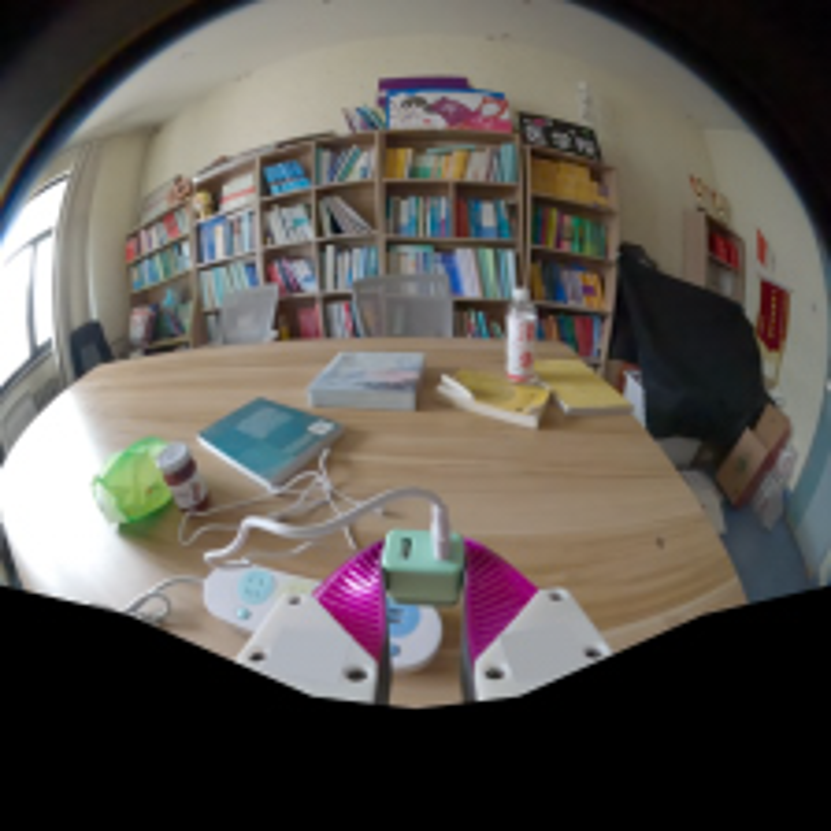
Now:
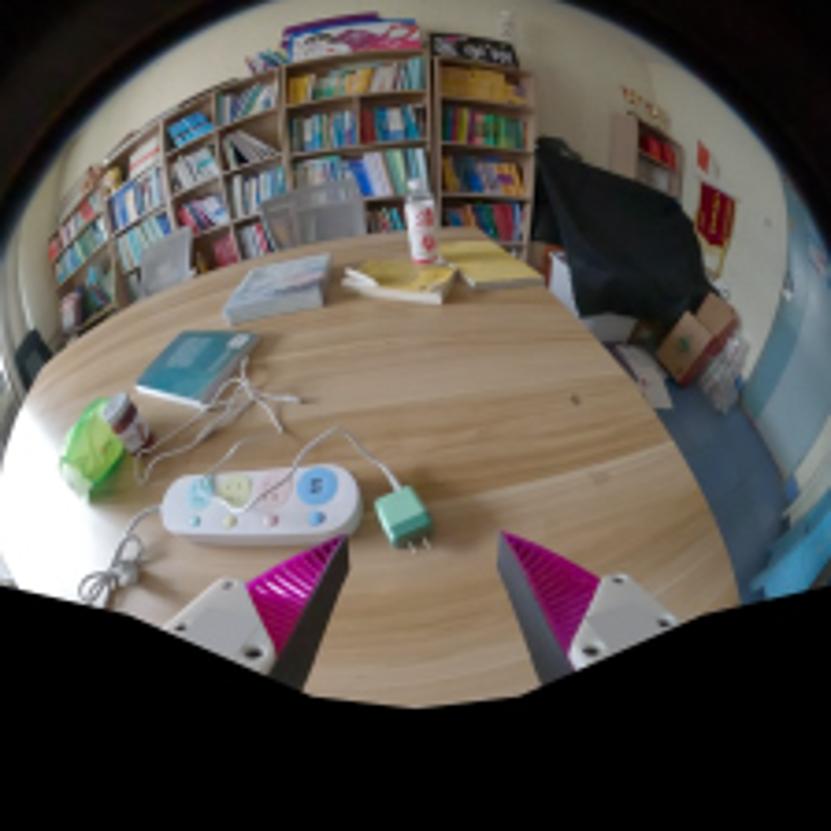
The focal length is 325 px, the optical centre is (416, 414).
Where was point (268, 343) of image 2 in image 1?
[353, 438]
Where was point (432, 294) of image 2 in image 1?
[527, 417]
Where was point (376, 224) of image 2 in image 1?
[461, 325]
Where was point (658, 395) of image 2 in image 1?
[715, 519]
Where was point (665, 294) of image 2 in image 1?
[729, 413]
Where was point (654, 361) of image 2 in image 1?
[713, 484]
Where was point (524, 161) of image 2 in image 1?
[606, 271]
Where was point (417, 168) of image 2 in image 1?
[506, 271]
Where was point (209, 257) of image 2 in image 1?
[292, 323]
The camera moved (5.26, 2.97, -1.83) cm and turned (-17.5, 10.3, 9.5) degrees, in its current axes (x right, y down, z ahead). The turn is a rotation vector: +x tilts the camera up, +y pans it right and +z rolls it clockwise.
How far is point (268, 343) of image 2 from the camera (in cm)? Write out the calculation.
Match in image 1: (353, 438)
Lens distortion: too large to triangulate
Depth ≈ 51.0 cm
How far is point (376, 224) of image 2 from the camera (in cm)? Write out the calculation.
Match in image 1: (461, 325)
Lens distortion: too large to triangulate
Depth ≈ 167.9 cm
